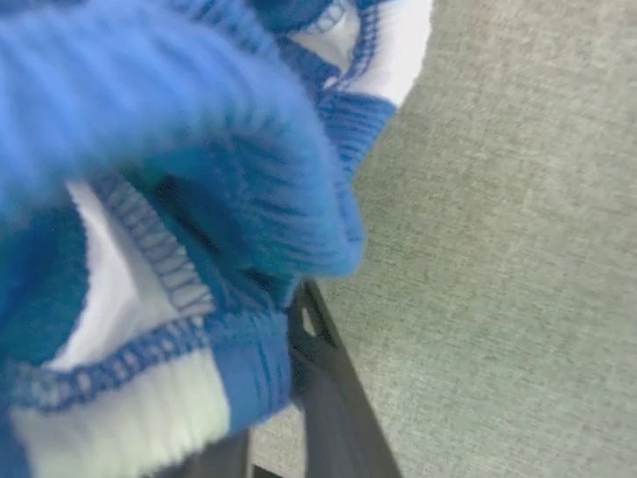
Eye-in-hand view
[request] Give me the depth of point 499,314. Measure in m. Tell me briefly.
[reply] Depth: 0.117 metres.
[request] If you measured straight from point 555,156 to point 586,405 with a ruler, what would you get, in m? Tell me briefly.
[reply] roughly 0.065 metres
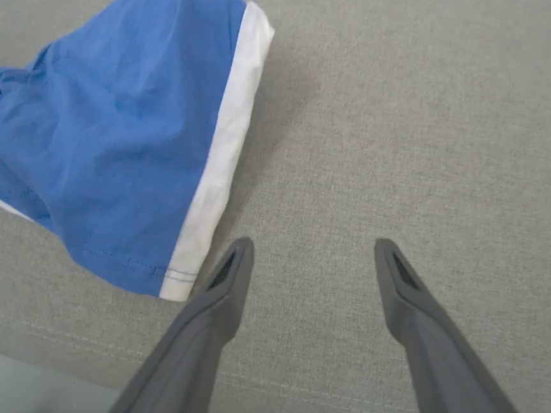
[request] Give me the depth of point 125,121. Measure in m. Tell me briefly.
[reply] Depth: 0.191 metres.
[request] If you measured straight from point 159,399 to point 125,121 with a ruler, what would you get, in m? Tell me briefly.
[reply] roughly 0.169 metres
